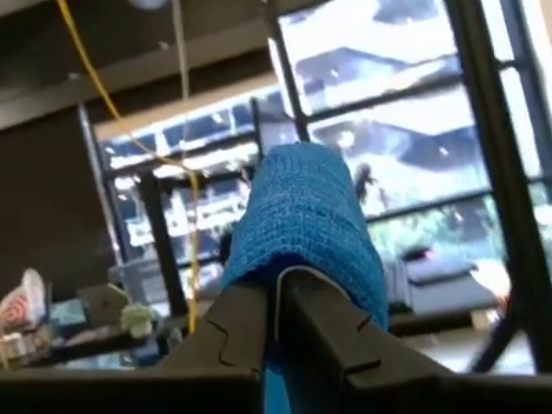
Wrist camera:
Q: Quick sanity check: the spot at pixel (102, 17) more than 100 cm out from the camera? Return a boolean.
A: True
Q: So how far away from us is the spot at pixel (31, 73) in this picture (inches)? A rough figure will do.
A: Roughly 132 in
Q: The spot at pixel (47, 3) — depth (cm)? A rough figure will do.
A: Roughly 337 cm
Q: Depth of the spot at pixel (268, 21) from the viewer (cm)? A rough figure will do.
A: Roughly 345 cm
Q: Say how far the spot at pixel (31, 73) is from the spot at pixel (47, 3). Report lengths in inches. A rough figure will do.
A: Roughly 23 in
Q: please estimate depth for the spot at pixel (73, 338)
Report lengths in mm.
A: Roughly 2145 mm
